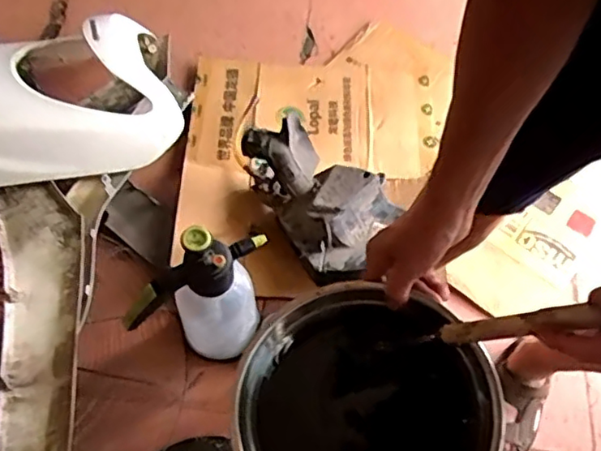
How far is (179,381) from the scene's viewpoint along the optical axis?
98.7cm

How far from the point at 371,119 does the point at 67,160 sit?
0.606 meters

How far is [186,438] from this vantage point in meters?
0.936

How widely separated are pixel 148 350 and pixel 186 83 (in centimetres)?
58.4

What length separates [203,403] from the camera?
0.978 metres

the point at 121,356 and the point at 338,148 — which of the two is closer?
the point at 121,356

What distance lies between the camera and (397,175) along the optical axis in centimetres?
121.8

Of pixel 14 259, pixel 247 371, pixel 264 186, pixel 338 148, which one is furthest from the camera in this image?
pixel 338 148

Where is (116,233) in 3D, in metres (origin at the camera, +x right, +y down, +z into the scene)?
(-0.344, 0.017, 1.117)

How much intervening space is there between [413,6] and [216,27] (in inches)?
18.66

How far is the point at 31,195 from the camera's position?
1046 millimetres

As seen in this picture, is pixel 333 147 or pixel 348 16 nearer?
pixel 333 147

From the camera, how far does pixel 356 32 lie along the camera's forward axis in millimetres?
1445

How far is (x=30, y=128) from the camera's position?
1034 mm

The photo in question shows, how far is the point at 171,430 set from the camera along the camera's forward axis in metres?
0.943

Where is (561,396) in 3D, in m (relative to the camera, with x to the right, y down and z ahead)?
(0.444, 0.291, 0.976)

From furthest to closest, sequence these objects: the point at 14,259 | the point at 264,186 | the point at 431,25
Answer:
the point at 431,25
the point at 264,186
the point at 14,259

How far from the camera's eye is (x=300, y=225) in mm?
1060

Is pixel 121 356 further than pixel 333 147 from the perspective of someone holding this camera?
No

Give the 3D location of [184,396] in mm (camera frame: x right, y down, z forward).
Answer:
(-197, 290, 979)

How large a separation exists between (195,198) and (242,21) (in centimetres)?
52.8

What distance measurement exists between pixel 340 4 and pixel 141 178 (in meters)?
0.705

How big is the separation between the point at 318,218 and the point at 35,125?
506 mm
